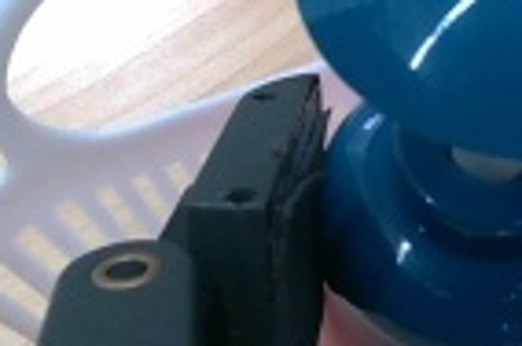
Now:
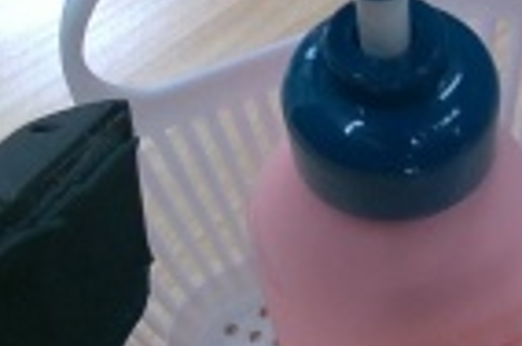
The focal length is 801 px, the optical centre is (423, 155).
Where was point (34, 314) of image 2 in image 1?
on the gripper
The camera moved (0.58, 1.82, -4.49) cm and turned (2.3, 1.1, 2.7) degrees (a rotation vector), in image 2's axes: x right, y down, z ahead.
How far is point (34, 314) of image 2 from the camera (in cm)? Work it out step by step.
Same point in image 1: it moves with the camera, so can't triangulate
Estimated depth ≈ 7.4 cm
